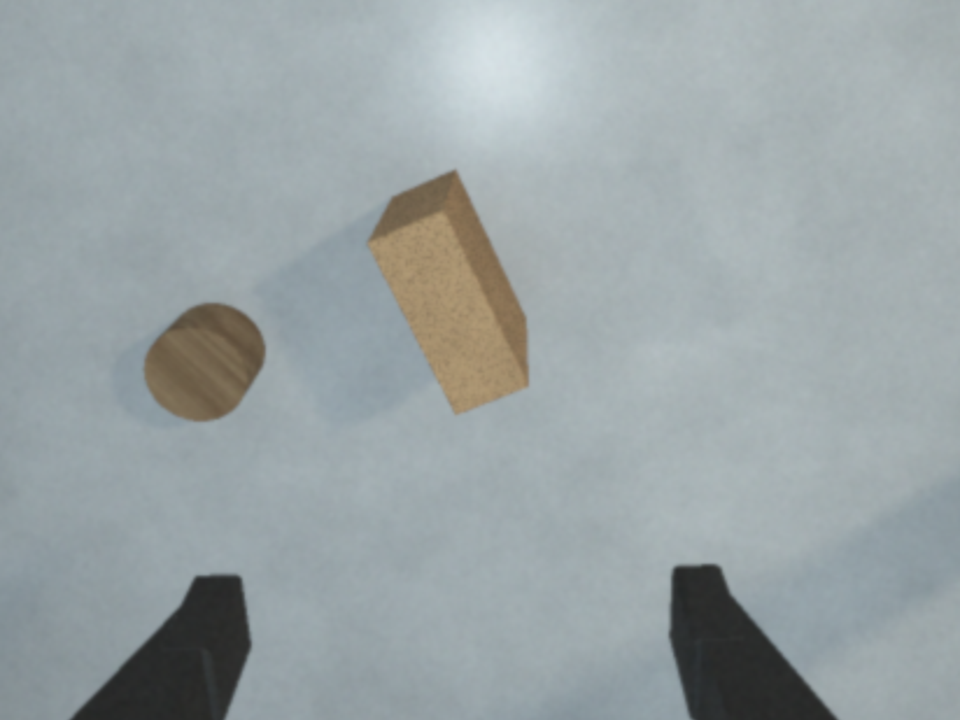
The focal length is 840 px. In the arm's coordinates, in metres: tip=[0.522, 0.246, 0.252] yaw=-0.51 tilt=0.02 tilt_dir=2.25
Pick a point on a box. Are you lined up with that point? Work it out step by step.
Box: pixel (453, 292)
Going straight down, the gripper lands at: (494, 210)
Error right in the picture ~ -0.015 m
Error up in the picture ~ -0.013 m
Picture right, in the arm's axes = (cos(yaw), sin(yaw)) = (cos(-0.51), sin(-0.51)) = (0.873, -0.488)
Picture up, in the arm's axes = (-sin(yaw), cos(yaw)) = (0.488, 0.873)
Move = error right * picture right + error up * picture up = -0.015 * (0.873, -0.488) + (-0.013) * (0.488, 0.873) = (-0.019, -0.004) m
New position = tip + move = (0.522, 0.246) + (-0.019, -0.004) = (0.503, 0.242) m
Length of the move = sqrt((-0.019)**2 + (-0.004)**2) = 0.019 m
Lined up (within 0.02 m)? 0.019 < 0.02, so yes
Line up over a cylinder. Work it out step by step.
Cylinder: pixel (206, 362)
Going straight down, the gripper lands at: (494, 210)
Error right in the picture ~ -0.133 m
Error up in the picture ~ -0.062 m
Picture right, in the arm's axes = (cos(yaw), sin(yaw)) = (cos(-0.51), sin(-0.51)) = (0.873, -0.488)
Picture up, in the arm's axes = (-sin(yaw), cos(yaw)) = (0.488, 0.873)
Move = error right * picture right + error up * picture up = -0.133 * (0.873, -0.488) + (-0.062) * (0.488, 0.873) = (-0.146, 0.011) m
New position = tip + move = (0.522, 0.246) + (-0.146, 0.011) = (0.376, 0.257) m
Length of the move = sqrt((-0.146)**2 + 0.011**2) = 0.146 m
Lined up already (within 0.02 m)? 0.146 >= 0.02, so no
